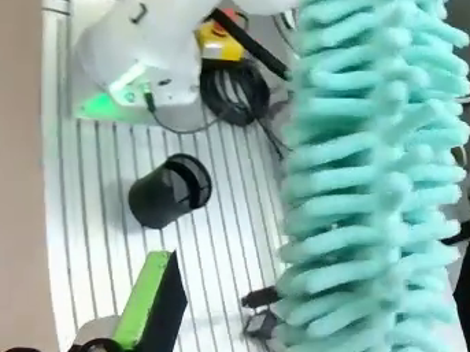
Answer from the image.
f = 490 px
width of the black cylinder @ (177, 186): 0.061 m
